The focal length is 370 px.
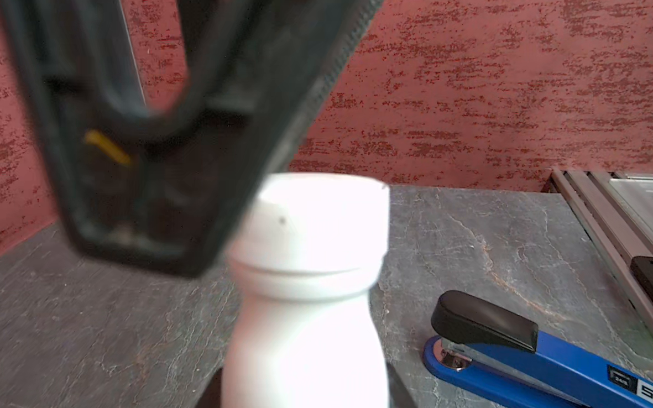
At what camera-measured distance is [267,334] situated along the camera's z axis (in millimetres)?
66

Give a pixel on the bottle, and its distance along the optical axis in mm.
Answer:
(304, 350), 65 mm

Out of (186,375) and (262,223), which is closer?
(262,223)

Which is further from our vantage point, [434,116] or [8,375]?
[434,116]

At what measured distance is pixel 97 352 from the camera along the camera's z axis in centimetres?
33.4

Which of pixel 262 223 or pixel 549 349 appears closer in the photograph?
pixel 262 223

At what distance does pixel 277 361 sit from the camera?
0.07 m

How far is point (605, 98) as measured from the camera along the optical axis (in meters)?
0.53

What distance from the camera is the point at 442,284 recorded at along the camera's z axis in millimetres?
389

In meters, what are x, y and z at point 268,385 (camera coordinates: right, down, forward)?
(-0.010, 0.029, 0.065)

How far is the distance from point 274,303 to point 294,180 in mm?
20

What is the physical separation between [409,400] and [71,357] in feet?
1.18

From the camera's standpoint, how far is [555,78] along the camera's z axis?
20.89 inches

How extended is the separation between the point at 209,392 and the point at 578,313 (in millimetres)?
366

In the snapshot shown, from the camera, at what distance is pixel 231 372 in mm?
70

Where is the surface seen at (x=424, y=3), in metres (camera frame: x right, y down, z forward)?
(0.137, -0.268, 0.522)

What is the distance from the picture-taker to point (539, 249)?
430 mm

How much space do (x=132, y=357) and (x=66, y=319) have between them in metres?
0.10
